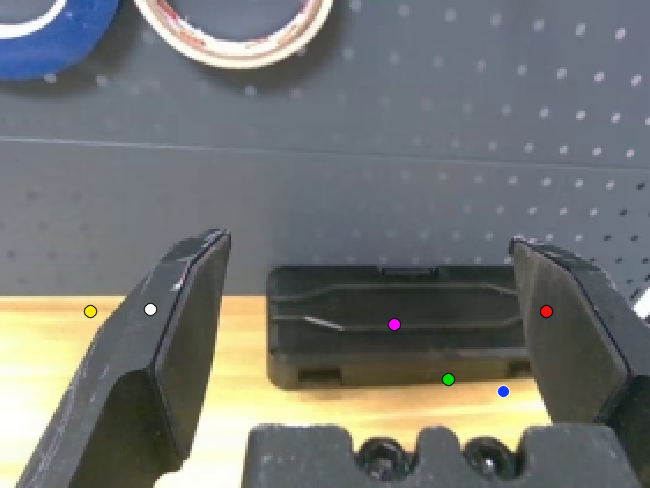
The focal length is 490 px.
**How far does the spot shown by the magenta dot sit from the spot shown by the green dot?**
5.5 cm

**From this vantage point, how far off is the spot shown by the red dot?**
10.7 cm

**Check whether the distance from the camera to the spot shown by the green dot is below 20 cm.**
no

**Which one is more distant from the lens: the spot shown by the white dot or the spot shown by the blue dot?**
the spot shown by the blue dot

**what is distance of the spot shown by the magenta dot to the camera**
33.3 cm

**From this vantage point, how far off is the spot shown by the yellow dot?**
35.1 cm

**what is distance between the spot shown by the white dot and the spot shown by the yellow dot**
28.8 cm

